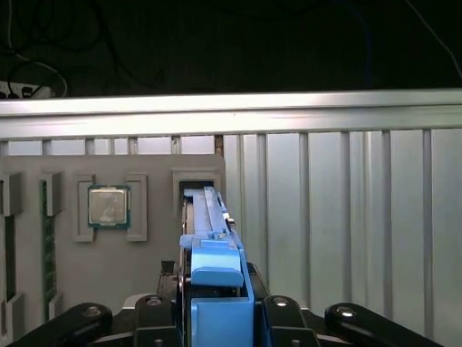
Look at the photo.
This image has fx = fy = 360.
[request] What's the depth to the grey holder tray? Write numbers in words.
[reply] thirty-three centimetres
[request] How wide must the gripper open to fit around the processor chip? Write numbers in words.
[reply] three centimetres
[request] For this photo, is the disk or the ribbed metal table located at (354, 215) closer to the camera?
[reply] the disk
